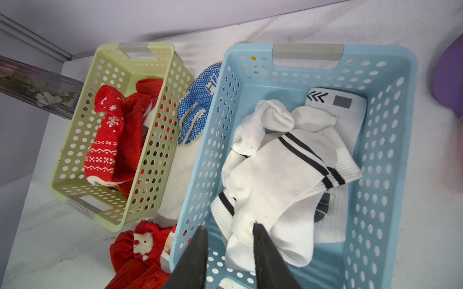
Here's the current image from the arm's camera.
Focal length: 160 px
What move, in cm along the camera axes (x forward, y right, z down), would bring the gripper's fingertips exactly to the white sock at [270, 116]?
(14.4, 6.2, -8.4)

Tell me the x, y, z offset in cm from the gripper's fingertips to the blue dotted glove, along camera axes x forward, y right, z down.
(22.9, -6.7, -12.2)

